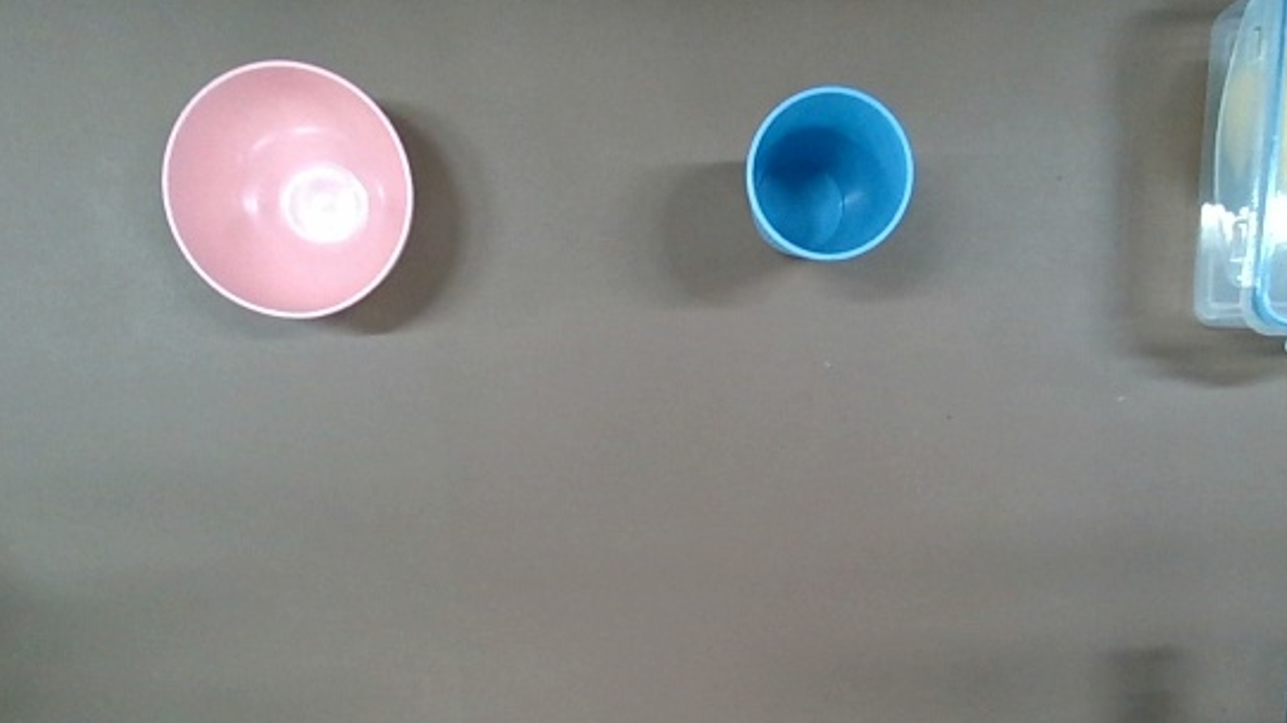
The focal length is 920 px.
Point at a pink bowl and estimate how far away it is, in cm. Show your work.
Position in the image: (286, 177)
Endpoints: (287, 63), (287, 315)
Size in the image = 315 - 63 = 252 px
True size: about 13.7 cm
Depth = focal length * true size / size in the image = 920 * 13.7 / 252 = 50.0 cm
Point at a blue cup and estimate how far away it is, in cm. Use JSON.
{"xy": [831, 158], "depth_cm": 53.5}
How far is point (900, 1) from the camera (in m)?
0.546
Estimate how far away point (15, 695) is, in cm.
59.5
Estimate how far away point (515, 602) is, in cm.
59.5
